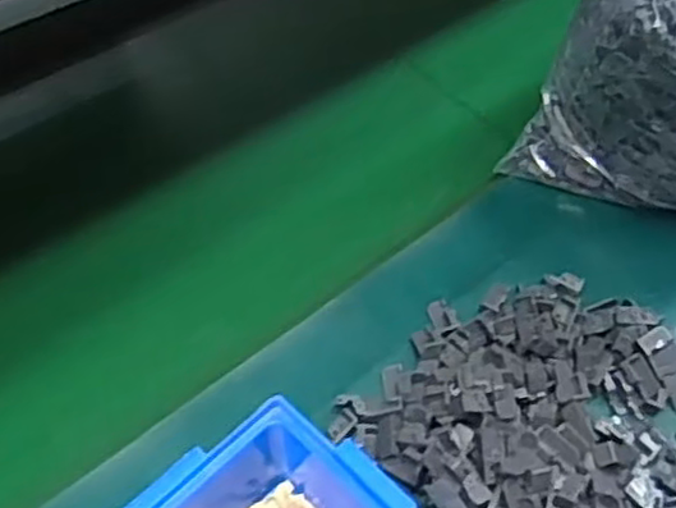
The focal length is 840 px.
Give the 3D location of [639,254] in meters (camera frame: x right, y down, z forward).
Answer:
(0.178, 0.000, 0.475)

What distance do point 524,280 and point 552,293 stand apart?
0.066ft

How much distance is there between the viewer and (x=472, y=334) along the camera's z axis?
43.1cm

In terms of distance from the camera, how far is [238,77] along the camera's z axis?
2.246 ft

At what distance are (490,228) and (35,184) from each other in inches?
10.30

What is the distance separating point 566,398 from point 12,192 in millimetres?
327

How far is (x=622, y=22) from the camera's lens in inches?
15.52

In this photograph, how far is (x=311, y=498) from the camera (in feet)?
1.284

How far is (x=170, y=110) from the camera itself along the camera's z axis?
0.683m

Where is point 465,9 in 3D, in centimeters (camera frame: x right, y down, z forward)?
(10.4, -19.9, 65.5)

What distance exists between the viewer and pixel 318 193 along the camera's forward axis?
1.655 feet

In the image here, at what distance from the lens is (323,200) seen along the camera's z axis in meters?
0.502

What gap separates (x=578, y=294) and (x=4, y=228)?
321mm

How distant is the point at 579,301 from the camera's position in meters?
0.447

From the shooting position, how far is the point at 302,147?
0.517 m

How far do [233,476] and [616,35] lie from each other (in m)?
0.276

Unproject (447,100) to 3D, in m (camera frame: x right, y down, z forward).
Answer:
(0.075, -0.104, 0.555)
